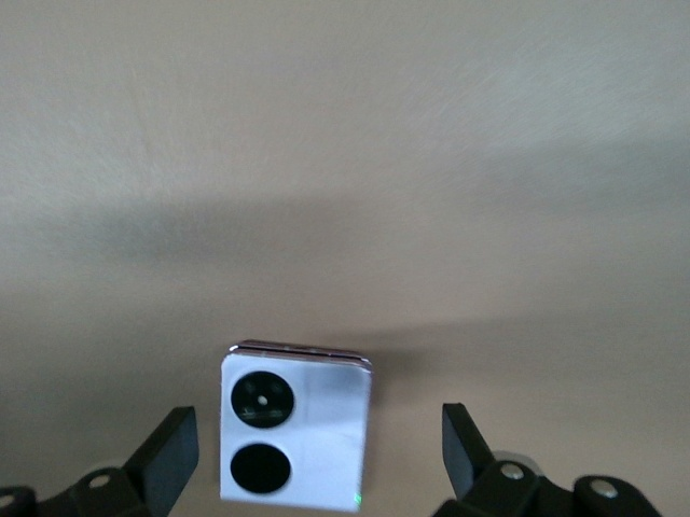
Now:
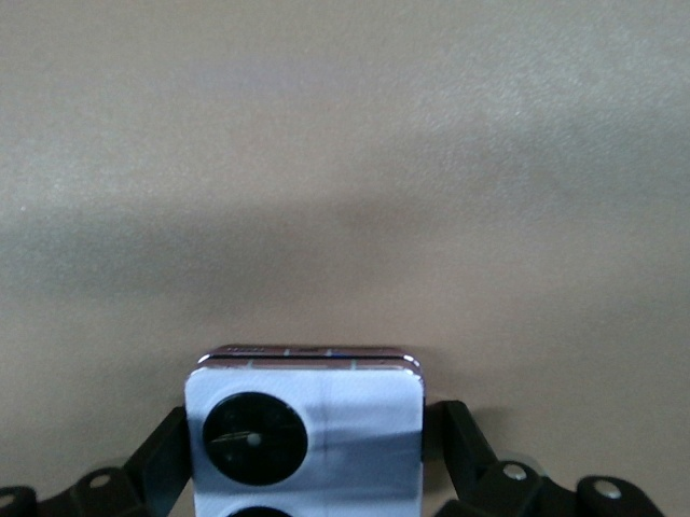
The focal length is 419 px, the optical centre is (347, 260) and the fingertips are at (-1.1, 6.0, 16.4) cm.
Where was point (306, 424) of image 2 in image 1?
[295, 394]
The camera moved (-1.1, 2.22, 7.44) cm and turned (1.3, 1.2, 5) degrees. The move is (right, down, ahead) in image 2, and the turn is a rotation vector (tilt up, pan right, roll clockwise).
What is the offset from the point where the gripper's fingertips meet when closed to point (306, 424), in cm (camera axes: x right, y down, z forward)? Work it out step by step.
Match in image 1: (295, 394)
Lens distortion: small
Without the rotation = (295, 394) rotated by (-1.3, -1.2, -5) degrees = (298, 409)
Disparity in y = 409 − 424 = -15 px
Pixels from centre = 409 − 260 = 149 px
Depth = (focal length × move down − pixels from centre × move ahead) ÷ disparity = (419 × 2.22 − 149 × 7.44) ÷ (-15) = (930.18 − 1108.56) ÷ (-15) = -178.38 ÷ (-15) = 11.9 cm
Right of the camera = (x − centre x) × depth ÷ focal length = (306 − 347) × 11.9 ÷ 419 = -1.2 cm
Down from the camera = (y − centre y) × depth ÷ focal length = (424 − 260) × 11.9 ÷ 419 = 4.7 cm
Offset = (right, down, depth) − fingertips = (-1.2, 4.7, 11.9) − (-1.1, 6.0, 16.4) = (-0.1, -1.3, -4.5) cm
Is that point where the fingertips would close? maybe
